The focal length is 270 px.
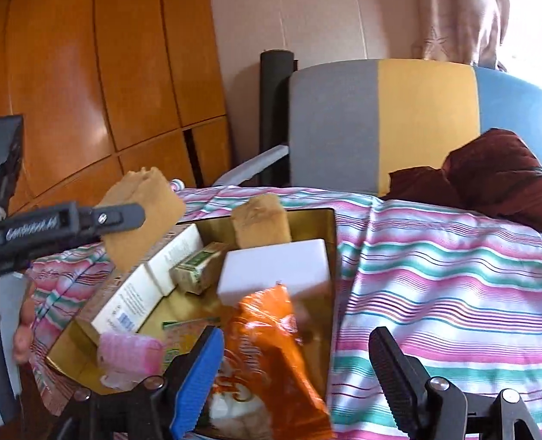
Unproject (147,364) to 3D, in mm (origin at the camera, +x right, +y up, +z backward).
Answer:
(-107, -114, -179)

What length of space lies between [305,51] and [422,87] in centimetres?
62.9

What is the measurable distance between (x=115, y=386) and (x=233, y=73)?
1.547 metres

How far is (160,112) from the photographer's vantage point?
1.063 meters

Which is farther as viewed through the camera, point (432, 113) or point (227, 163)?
point (227, 163)

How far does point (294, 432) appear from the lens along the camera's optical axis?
0.101m

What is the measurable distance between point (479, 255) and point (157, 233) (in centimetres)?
35.5

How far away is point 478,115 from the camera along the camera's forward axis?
667mm

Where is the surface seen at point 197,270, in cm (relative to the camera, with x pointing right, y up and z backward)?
(-8.1, -5.3, -28.0)

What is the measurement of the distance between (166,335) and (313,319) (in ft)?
0.449

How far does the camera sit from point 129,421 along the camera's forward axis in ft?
0.159

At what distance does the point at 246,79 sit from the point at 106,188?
940mm

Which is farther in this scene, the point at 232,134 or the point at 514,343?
the point at 232,134

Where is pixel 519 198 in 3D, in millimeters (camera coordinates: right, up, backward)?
(389, 54, -282)

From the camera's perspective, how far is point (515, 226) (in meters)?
0.304

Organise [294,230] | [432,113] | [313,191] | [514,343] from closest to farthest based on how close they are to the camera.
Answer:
[514,343] → [294,230] → [313,191] → [432,113]

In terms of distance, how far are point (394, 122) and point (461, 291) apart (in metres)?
0.800

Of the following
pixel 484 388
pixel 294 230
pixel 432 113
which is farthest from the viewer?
pixel 432 113

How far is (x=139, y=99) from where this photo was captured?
3.125ft

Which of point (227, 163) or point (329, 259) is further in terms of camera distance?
point (227, 163)

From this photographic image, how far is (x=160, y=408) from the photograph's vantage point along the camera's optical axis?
58 mm

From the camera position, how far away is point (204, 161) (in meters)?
1.327

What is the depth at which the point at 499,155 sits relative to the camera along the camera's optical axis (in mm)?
346
